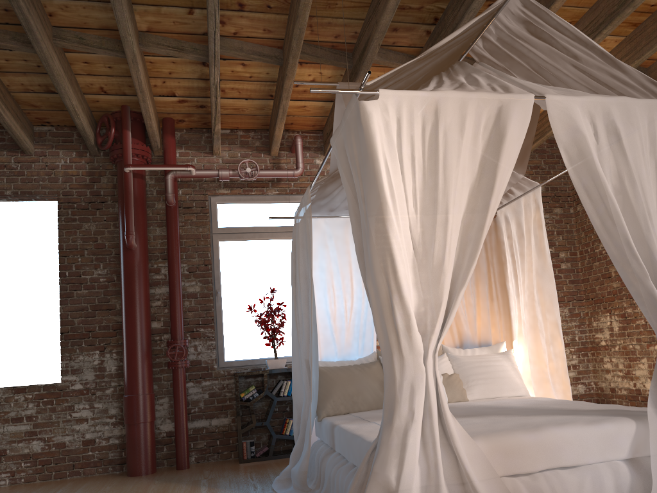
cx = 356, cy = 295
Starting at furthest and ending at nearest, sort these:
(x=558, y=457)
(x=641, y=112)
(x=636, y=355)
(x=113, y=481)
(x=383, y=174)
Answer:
(x=636, y=355) → (x=113, y=481) → (x=641, y=112) → (x=558, y=457) → (x=383, y=174)

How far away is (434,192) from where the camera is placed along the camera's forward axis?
2562mm

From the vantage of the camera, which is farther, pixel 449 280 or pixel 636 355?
pixel 636 355

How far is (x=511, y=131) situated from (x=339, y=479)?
205 centimetres

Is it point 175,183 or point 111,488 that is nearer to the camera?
point 111,488

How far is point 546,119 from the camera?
612cm

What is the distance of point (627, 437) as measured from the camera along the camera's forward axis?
9.12 feet

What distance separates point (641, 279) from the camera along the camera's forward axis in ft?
9.09

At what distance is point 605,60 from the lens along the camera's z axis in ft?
9.65

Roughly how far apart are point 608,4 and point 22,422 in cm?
604

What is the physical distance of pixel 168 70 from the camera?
4.77 meters

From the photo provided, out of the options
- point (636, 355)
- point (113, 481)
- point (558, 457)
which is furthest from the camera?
point (636, 355)

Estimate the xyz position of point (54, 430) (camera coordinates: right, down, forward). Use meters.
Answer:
(-2.79, 1.25, 5.22)

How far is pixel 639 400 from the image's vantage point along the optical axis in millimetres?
5862

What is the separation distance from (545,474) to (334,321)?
2.35 meters

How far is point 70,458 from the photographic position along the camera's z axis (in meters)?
5.23

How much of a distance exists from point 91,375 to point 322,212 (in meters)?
2.74

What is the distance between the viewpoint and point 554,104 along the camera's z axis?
2.74m

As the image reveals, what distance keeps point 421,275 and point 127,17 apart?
8.97ft

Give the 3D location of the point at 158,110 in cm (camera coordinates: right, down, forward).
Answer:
(-190, -177, 541)

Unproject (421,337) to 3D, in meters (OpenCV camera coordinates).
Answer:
(0.28, 0.18, 2.44)

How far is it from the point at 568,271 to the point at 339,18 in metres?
3.99
